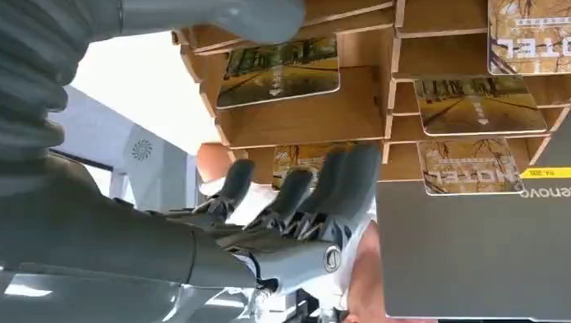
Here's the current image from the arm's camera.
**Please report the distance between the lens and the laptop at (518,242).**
32.9 centimeters.

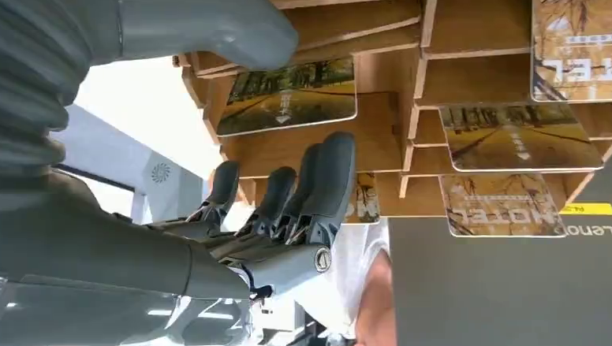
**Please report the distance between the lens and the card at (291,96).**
13.9 centimeters.

